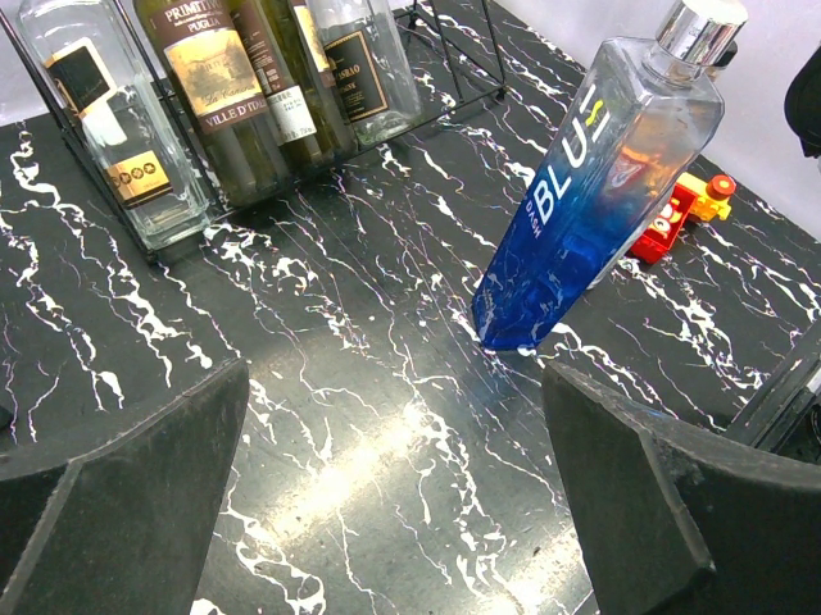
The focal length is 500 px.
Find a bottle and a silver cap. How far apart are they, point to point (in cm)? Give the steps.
Bottle: pixel (645, 112), depth ≈ 25.5 cm
Silver cap: pixel (699, 28), depth ≈ 23.3 cm
Offset across the image ≈ 3.4 cm
Depth offset = 25.5 - 23.3 = 2.2 cm
Distance = sqrt(offset across the image^2 + depth offset^2) = sqrt(3.4^2 + 2.2^2) = 4.0 cm
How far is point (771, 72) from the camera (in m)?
0.606
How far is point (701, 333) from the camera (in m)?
0.530
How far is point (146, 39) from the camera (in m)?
0.452
